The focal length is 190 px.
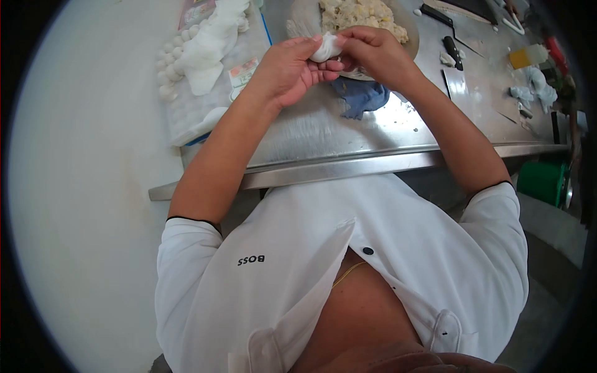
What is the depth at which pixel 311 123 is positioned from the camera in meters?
0.430

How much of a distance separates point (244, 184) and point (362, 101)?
1.032ft

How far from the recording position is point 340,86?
0.403 metres

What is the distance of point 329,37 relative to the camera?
8.31 inches

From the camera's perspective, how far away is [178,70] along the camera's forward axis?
12.89 inches

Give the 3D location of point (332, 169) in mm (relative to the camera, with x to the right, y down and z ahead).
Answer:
(47, -16, 289)

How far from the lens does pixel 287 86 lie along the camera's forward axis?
218mm

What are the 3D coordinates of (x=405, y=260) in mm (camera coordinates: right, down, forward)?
(98, 75, 148)

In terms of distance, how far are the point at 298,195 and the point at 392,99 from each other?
343mm

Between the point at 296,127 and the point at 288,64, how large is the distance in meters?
0.240

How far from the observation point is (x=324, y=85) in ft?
1.338

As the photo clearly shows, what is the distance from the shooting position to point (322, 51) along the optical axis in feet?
0.726

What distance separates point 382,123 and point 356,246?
33.7 centimetres

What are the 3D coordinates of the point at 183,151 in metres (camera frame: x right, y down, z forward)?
(-0.344, -0.084, 0.475)

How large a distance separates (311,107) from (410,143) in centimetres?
25.8

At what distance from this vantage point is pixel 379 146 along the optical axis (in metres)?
0.422

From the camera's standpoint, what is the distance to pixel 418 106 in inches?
8.81
